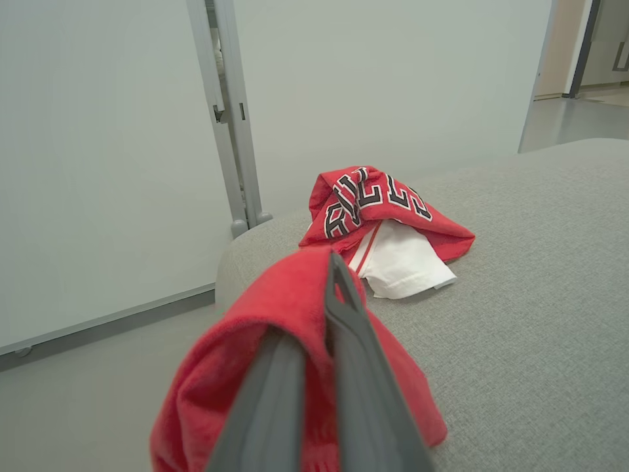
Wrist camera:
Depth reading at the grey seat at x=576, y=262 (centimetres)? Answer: Approx. 35.5 cm
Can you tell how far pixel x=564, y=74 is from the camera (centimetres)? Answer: Approx. 337.0 cm
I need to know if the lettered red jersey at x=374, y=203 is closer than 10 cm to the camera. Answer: No
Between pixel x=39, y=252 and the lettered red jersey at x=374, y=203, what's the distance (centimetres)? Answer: Approx. 68.4 cm
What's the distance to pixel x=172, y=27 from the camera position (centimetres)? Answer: Approx. 57.2 cm
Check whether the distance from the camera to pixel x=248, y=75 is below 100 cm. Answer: Yes
